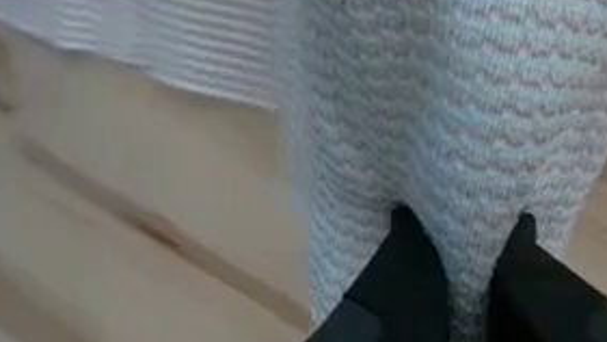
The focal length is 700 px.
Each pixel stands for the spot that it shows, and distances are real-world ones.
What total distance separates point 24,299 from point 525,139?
245mm

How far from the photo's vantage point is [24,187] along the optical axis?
0.844 ft

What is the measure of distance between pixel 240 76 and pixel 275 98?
0.037 feet

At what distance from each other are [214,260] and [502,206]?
0.481 ft

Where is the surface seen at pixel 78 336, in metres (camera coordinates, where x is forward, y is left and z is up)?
(0.277, 0.082, -0.061)

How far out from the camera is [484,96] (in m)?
0.086

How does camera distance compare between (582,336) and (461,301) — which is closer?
(582,336)

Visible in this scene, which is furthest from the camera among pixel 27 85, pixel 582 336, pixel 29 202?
pixel 29 202

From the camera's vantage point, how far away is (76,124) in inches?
9.06

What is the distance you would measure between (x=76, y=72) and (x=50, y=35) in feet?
0.043

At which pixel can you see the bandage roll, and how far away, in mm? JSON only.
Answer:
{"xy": [471, 85], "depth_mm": 87}

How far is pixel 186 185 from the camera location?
216mm

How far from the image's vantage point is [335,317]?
0.072 metres

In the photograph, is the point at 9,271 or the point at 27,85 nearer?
the point at 27,85

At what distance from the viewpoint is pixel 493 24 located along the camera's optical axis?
3.31 inches

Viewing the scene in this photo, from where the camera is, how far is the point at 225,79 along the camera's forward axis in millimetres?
191

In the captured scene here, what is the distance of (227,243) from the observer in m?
0.217

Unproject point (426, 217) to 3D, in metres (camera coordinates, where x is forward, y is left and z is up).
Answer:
(0.095, -0.017, -0.006)
